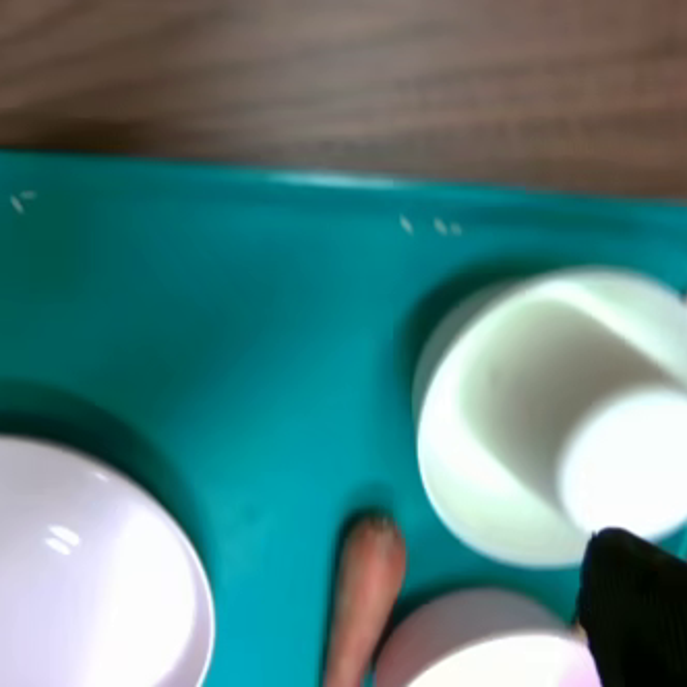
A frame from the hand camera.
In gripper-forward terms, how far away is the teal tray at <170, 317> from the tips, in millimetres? 178 mm.
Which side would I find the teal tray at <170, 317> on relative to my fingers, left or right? That's left.
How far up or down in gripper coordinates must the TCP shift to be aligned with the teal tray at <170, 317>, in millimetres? Shift 50 mm down.
